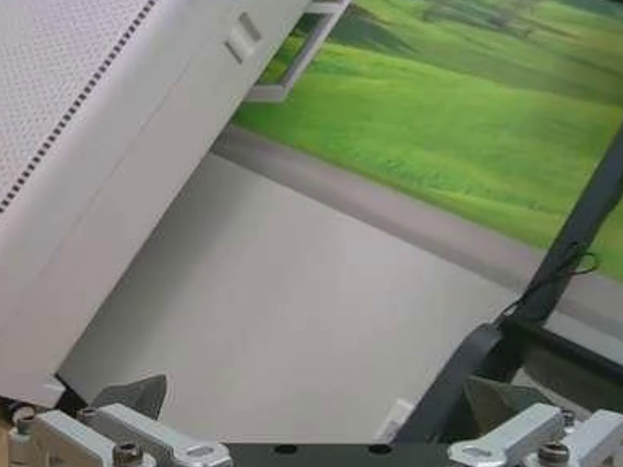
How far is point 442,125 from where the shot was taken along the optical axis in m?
1.300

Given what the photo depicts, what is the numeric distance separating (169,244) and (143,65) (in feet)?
1.695

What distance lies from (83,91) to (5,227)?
0.827 ft

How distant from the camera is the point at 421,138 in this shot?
4.287 ft

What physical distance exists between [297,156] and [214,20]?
38.2cm

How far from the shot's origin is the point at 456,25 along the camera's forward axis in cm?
139.4

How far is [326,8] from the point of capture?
5.171 ft

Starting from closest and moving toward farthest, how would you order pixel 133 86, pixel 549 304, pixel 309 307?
pixel 549 304
pixel 133 86
pixel 309 307

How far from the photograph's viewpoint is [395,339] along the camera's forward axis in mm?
1149

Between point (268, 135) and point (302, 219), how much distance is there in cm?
25.6

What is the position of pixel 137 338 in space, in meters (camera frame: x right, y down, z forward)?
(-0.388, 0.233, 1.393)

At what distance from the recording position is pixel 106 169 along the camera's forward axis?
108.1 cm

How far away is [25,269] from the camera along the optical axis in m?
1.034

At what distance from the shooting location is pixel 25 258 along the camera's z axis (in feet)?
3.364

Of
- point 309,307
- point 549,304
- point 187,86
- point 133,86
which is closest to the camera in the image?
point 549,304

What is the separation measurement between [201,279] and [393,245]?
1.423 ft

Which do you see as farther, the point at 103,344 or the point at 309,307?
the point at 103,344

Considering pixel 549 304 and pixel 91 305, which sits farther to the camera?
pixel 91 305

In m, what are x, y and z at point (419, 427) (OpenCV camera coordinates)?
(0.134, 0.244, 0.798)

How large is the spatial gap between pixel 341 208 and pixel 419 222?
17.2 centimetres

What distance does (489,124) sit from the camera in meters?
1.257

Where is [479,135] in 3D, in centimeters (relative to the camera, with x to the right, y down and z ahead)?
(32.6, -19.1, 125.5)
